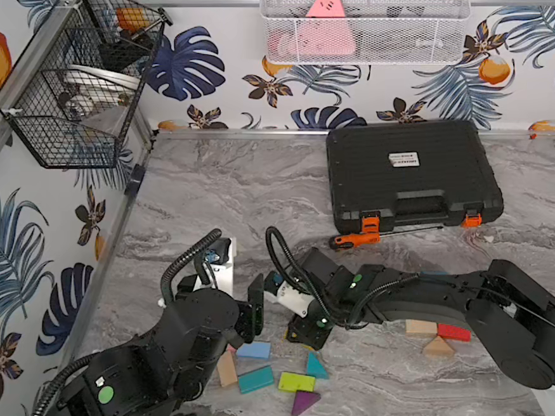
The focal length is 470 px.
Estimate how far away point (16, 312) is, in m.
0.784
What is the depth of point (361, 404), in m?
0.831
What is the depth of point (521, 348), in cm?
51.7
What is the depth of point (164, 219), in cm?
107.6
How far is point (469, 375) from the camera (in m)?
0.862
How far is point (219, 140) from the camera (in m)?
1.228
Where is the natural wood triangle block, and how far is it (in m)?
(434, 348), 0.881 m
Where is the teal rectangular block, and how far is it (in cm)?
(257, 379), 84.7 cm
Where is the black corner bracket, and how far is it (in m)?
(139, 170), 1.163 m
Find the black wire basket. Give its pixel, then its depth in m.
(68, 101), 0.852 m
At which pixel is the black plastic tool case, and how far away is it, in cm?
(387, 174), 108.5 cm
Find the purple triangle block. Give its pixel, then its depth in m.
(303, 400), 0.816 m
